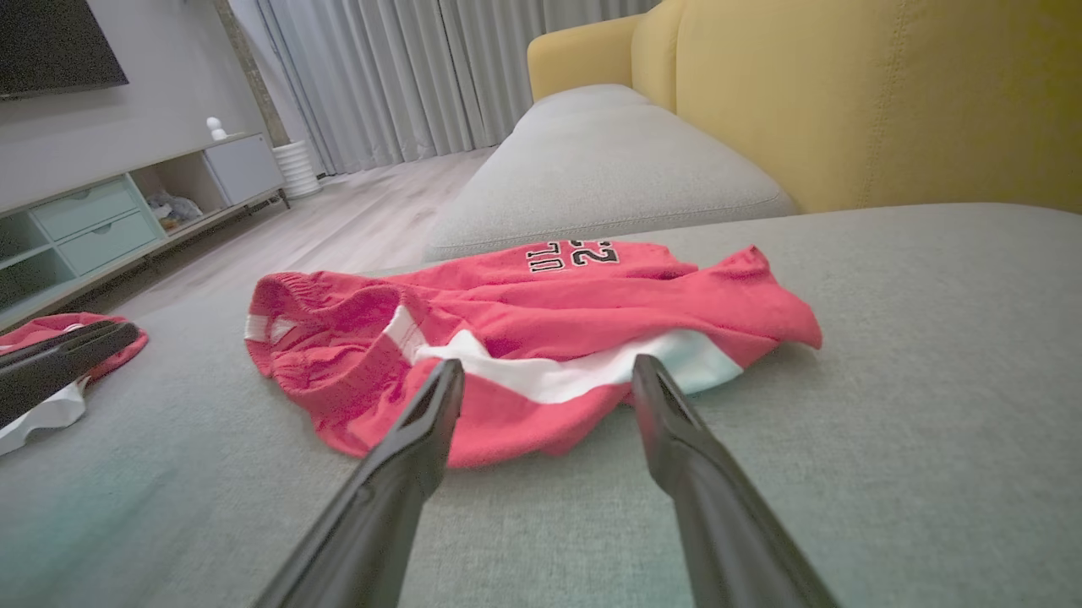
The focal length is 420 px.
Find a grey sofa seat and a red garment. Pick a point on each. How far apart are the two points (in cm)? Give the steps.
Grey sofa seat: at (603, 170), depth ≈ 67.7 cm
Red garment: at (546, 311), depth ≈ 22.1 cm
Gap across the image ≈ 27.6 cm
Depth gap = 67.7 − 22.1 = 45.6 cm
Total distance = √(gap across the image² + depth gap²) = √(27.6² + 45.6²) = 53.3 cm
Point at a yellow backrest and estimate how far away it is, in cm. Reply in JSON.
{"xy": [899, 102], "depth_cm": 43.2}
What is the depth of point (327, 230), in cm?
217.6
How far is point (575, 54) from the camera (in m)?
2.44
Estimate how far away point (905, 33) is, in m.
0.40
